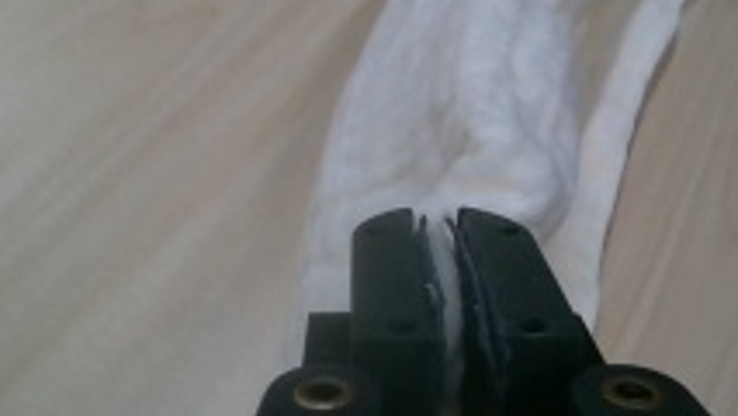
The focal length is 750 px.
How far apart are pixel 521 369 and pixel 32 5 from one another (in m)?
0.21

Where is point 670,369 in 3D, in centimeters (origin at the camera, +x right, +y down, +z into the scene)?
(7.2, 3.9, 18.0)

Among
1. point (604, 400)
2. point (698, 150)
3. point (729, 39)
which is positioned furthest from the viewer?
point (729, 39)

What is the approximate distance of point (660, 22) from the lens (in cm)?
25.9

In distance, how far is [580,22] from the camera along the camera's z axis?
0.817 ft

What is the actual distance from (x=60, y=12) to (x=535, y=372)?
208 millimetres

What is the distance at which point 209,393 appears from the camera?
0.537 feet

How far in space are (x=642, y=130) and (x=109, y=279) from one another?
0.520ft

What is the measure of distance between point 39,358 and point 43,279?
0.02 m

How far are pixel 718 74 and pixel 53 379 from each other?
0.717ft

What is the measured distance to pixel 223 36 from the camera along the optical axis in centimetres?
23.3

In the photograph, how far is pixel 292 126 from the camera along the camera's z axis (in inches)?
8.43

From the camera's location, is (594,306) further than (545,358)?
Yes

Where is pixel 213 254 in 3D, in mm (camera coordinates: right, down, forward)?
(-39, 12, 186)

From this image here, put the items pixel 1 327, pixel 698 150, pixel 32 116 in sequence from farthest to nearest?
pixel 698 150, pixel 32 116, pixel 1 327

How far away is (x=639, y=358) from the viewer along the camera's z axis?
180 mm

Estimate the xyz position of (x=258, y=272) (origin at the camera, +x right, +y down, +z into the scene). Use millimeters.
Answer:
(-27, 16, 184)

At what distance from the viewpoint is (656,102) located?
23.7cm

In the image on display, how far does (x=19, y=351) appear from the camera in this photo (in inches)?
6.47

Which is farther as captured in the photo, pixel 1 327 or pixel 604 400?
pixel 1 327

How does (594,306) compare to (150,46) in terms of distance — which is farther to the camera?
(150,46)

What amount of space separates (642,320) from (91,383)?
0.13 m

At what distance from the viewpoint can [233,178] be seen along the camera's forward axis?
7.90 inches
